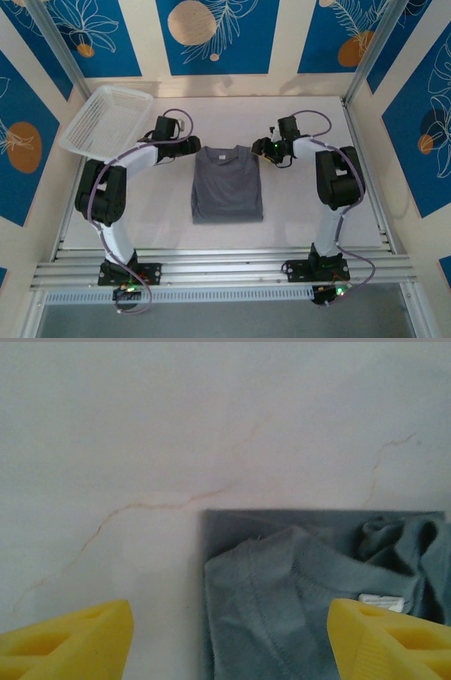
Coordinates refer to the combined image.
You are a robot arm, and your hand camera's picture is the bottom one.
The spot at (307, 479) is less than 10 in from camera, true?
Yes.
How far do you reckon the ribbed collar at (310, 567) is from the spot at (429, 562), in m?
0.105 m.
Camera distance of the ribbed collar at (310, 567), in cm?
15.9 cm.
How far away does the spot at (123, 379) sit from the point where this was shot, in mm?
160 mm.
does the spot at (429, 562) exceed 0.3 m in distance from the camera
No.
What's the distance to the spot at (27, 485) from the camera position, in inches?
5.3 in.
